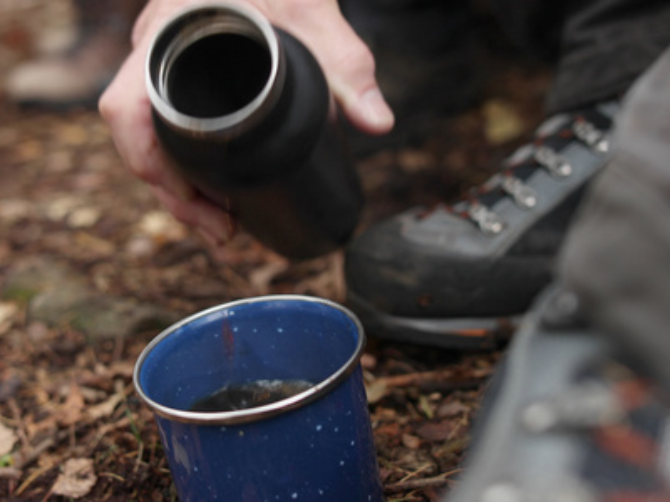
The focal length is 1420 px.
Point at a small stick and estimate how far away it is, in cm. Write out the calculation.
Position in the image: (421, 482)
Edge pixels: (384, 489), (461, 471)
Apparent size = √((461 - 384)² + (489 - 471)²) = 79 px
Actual size ≈ 3.3 cm
Distance from the camera = focal length · actual size / apparent size = 1420 · 3.3 / 79 = 59.3 cm
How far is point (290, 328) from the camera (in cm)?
59.7
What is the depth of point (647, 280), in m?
0.424
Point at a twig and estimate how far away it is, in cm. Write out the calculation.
Position in the image: (431, 380)
Edge pixels: (377, 379), (481, 380)
Apparent size = √((481 - 377)² + (380 - 379)²) = 104 px
Actual size ≈ 4.8 cm
Distance from the camera = focal length · actual size / apparent size = 1420 · 4.8 / 104 = 65.5 cm
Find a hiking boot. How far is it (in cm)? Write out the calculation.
Position in the image: (479, 243)
Edge pixels: (372, 333), (617, 109)
Apparent size = √((617 - 372)² + (333 - 109)²) = 332 px
Actual size ≈ 15.6 cm
Distance from the camera = focal length · actual size / apparent size = 1420 · 15.6 / 332 = 66.7 cm
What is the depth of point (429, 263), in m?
0.667
